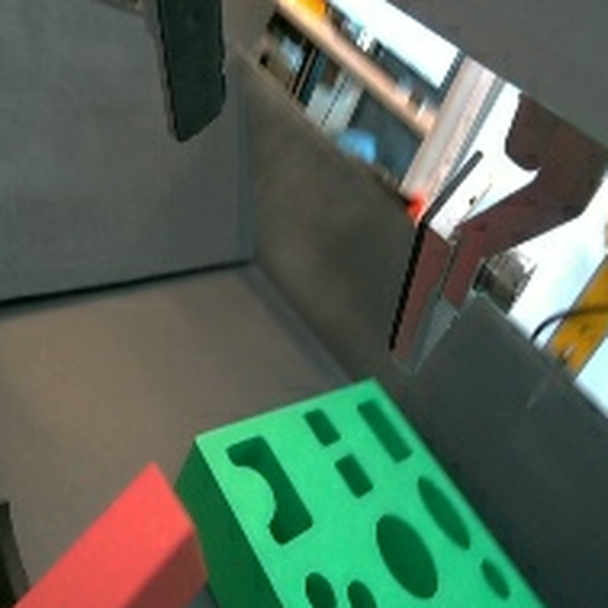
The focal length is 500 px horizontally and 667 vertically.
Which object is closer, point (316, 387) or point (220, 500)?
point (220, 500)

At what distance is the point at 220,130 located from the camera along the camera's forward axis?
1.978 ft

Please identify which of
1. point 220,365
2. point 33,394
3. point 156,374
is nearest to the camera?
point 33,394

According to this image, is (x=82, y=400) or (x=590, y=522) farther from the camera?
(x=590, y=522)

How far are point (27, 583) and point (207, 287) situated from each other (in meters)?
0.36

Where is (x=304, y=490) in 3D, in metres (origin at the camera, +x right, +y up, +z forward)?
(0.000, -0.098, 0.351)

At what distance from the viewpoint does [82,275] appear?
1.399 feet

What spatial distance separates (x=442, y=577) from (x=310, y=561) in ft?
0.39

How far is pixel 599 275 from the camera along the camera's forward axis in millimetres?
530

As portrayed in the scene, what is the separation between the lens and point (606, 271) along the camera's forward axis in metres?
0.52

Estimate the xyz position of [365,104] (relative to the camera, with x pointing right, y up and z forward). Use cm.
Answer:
(32.4, 80.1, 271.7)

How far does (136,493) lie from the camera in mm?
163

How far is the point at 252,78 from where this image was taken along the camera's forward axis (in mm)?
645

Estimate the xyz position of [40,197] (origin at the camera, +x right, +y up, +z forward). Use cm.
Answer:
(-21.7, 6.6, 39.9)

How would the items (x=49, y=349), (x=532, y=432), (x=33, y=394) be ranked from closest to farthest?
(x=33, y=394), (x=49, y=349), (x=532, y=432)

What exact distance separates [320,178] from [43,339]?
348mm

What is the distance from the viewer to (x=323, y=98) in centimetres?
275.6

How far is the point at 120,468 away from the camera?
0.34 metres

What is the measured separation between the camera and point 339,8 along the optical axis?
2.35 meters

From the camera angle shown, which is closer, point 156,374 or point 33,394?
point 33,394

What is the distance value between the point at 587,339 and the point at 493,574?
0.751ft

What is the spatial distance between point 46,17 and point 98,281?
0.18m

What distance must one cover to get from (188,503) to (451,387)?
315 mm
